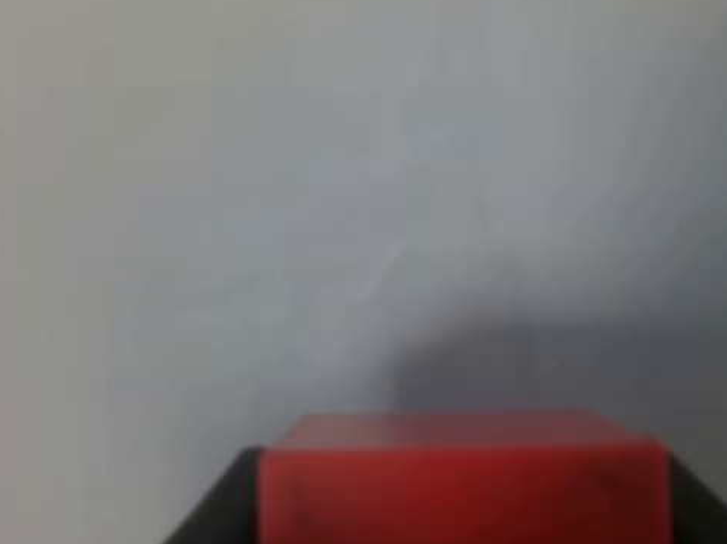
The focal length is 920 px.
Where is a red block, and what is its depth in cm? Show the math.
Pixel: (488, 515)
Endpoints: (260, 516), (668, 516)
Size in the image = 668 − 260 = 408 px
Real size ≈ 4.8 cm
Depth = focal length × real size / size in the image = 920 × 4.8 / 408 = 10.8 cm
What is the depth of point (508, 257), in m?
0.165
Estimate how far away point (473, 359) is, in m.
0.167
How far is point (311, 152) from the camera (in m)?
0.171
